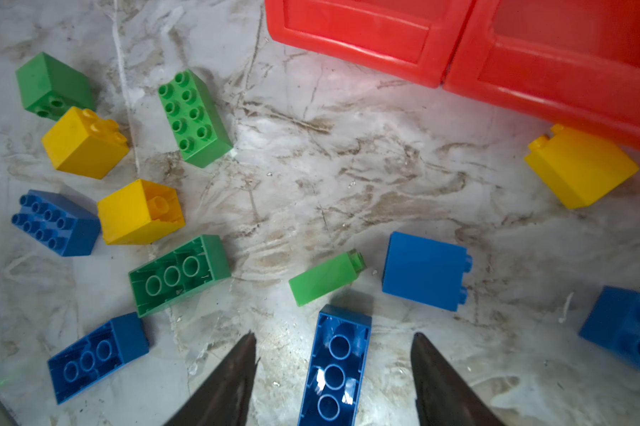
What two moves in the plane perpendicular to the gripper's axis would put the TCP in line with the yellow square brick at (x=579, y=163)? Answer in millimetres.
Go 138 millimetres to the right and 50 millimetres up.
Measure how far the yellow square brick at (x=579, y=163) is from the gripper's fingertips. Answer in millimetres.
It's 161 millimetres.
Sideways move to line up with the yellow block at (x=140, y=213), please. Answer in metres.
0.13 metres to the left.
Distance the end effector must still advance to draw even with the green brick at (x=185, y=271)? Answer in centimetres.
Roughly 7 centimetres ahead of the tips.
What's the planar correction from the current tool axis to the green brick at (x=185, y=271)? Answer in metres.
The in-plane displacement from the gripper axis to the green brick at (x=185, y=271) amounts to 0.10 metres to the left and 0.02 metres down.
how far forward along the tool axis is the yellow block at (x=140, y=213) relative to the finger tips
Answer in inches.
Approximately 3 inches.
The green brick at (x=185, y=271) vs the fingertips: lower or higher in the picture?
The green brick at (x=185, y=271) is higher in the picture.
